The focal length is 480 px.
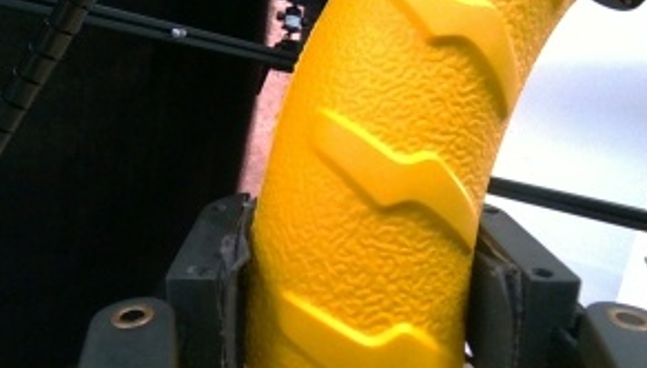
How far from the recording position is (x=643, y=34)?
55.63 inches

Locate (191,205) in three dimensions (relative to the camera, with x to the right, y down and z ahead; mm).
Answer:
(-360, 58, 1300)

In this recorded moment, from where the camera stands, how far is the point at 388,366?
0.237ft

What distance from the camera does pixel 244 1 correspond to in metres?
1.248

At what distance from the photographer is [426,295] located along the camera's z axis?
7.4 cm

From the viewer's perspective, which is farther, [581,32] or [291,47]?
[581,32]

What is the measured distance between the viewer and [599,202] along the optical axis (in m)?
0.984

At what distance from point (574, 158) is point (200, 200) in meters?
1.154

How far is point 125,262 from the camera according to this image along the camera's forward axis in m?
1.171

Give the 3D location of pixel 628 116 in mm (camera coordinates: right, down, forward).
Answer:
(893, -197, 1443)

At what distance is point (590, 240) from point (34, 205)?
1.486 metres

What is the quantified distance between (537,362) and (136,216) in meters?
1.203

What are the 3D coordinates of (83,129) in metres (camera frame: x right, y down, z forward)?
(-0.517, -0.116, 1.020)

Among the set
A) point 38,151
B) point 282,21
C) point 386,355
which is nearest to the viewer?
point 386,355

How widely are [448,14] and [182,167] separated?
4.042 feet

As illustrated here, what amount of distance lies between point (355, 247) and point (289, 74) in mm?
1414

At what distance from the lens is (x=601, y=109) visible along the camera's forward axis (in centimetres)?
148.1

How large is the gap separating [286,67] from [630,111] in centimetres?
100.9

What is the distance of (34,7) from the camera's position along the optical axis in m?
0.831

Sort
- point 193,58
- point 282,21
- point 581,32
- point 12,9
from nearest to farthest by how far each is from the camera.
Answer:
1. point 12,9
2. point 193,58
3. point 282,21
4. point 581,32

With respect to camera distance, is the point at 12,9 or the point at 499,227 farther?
the point at 12,9

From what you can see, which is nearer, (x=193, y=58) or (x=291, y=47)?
(x=193, y=58)

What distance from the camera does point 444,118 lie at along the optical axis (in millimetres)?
74
